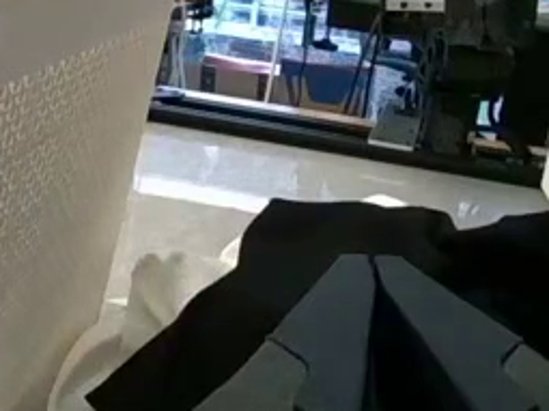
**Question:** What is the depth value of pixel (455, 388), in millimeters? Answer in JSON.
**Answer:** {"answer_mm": 65}

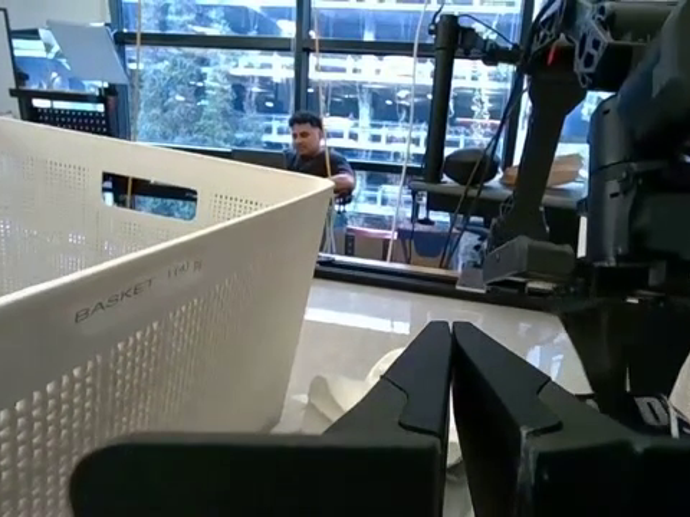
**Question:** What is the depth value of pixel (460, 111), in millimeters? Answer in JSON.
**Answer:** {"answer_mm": 3172}

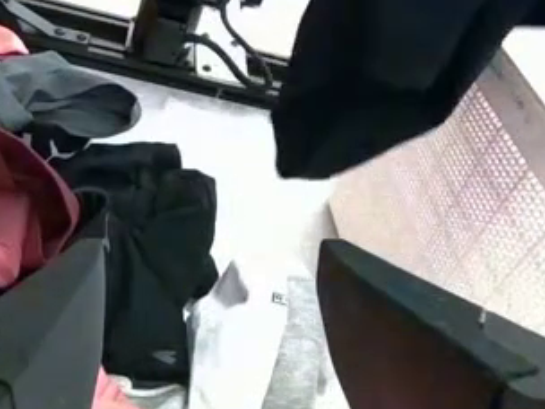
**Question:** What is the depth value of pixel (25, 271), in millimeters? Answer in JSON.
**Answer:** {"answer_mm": 278}

